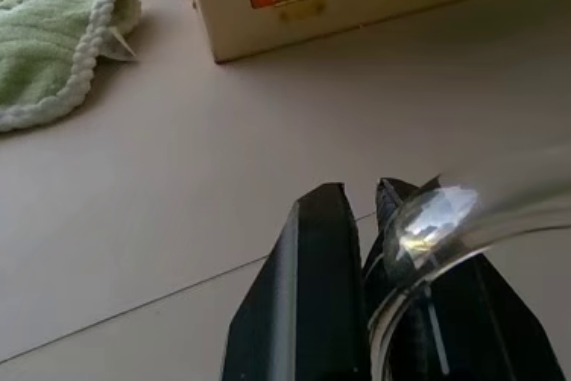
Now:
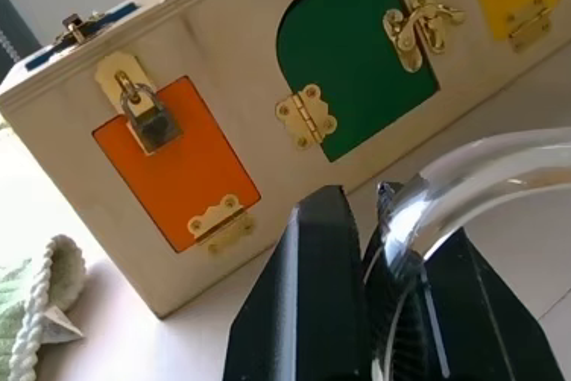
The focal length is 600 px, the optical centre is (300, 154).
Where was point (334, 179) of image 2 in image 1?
out of view
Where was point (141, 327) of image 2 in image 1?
[196, 67]
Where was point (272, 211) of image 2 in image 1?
[344, 2]
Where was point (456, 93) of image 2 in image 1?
out of view
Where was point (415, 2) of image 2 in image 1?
out of view
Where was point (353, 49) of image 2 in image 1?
out of view
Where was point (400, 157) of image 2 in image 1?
out of view
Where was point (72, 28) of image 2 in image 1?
out of view
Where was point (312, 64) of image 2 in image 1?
out of view
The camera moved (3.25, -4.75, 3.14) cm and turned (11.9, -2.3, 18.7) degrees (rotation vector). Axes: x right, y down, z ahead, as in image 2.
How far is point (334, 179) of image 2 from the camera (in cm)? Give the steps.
Same point in image 1: out of view, so can't triangulate
Depth ≈ 29.3 cm
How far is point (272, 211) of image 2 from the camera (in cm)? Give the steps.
Same point in image 1: (344, 2)
Lens distortion: small
With the camera's turn undone = (344, 2) rotated by (-11.9, 2.3, -18.7) degrees = (336, 118)
Shift in y = 118 - 211 = -93 px
Pixels from centre = 118 - 154 = -36 px
Depth = (focal length × move down - pixels from centre × move ahead) / shift = (600 × (-4.75) - (-36) × 3.14) / (-93) = (-2850 - (-113.04)) / (-93) = -2736.96 / (-93) = 29.4 cm
